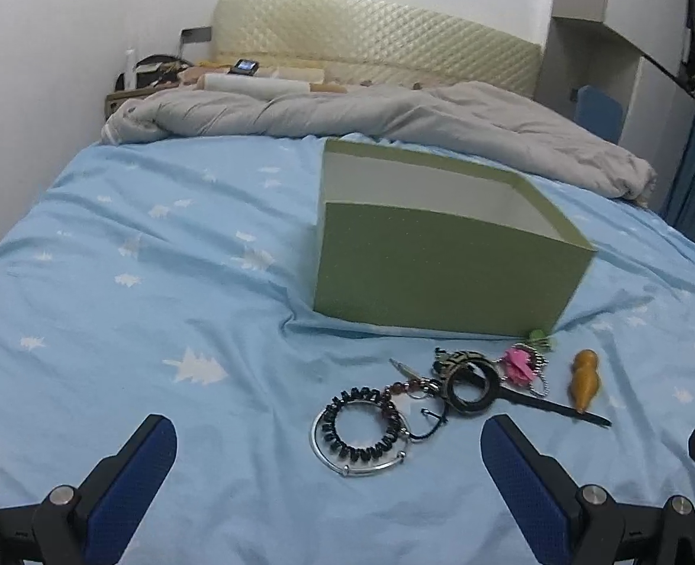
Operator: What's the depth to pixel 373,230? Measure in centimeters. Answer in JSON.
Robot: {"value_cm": 25.7}
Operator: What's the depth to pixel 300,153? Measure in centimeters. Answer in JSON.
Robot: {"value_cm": 65.1}
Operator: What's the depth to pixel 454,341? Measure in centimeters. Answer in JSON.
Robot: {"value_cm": 31.0}
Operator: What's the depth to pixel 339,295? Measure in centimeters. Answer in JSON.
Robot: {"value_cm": 28.8}
